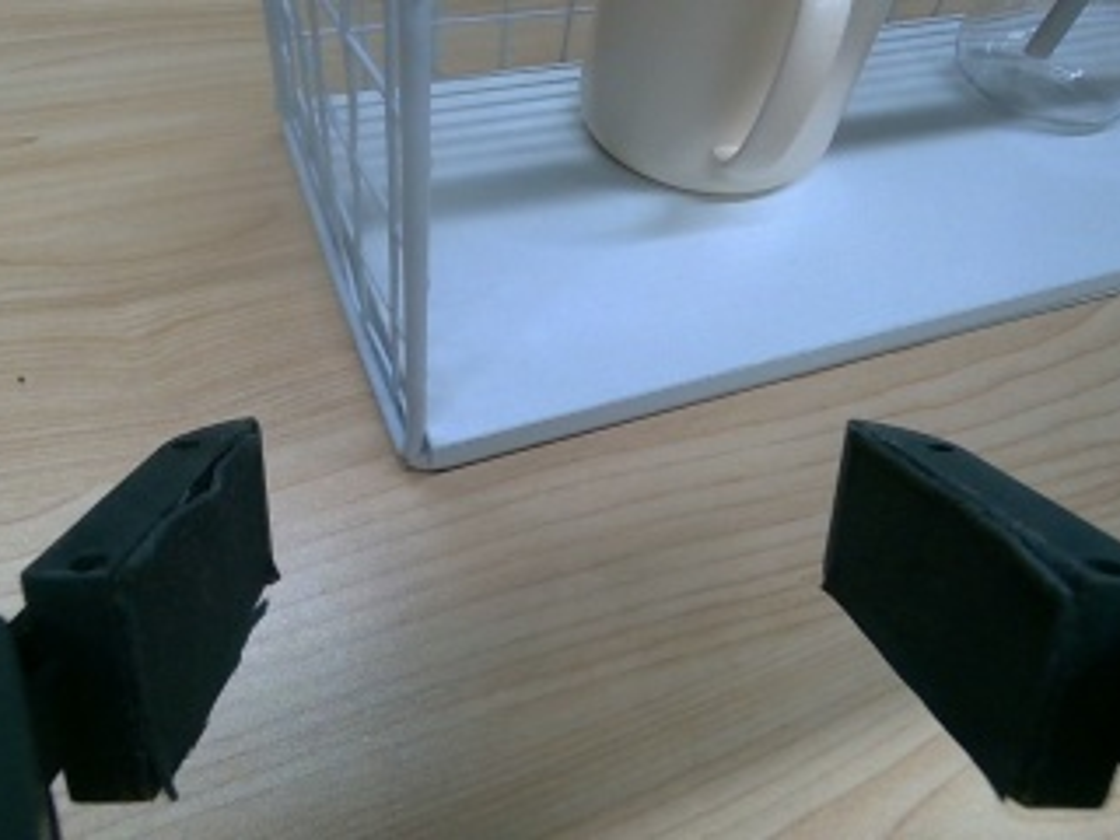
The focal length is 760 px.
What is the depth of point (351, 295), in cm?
21.3
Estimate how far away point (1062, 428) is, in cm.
21.3
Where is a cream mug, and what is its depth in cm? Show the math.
Pixel: (715, 78)
Endpoints: (582, 98), (845, 98)
Span in pixels = 845 - 582 = 263 px
Physical span ≈ 7.6 cm
Depth = focal length × physical span / span in pixels = 760 × 7.6 / 263 = 22.0 cm
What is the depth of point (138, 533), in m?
0.069
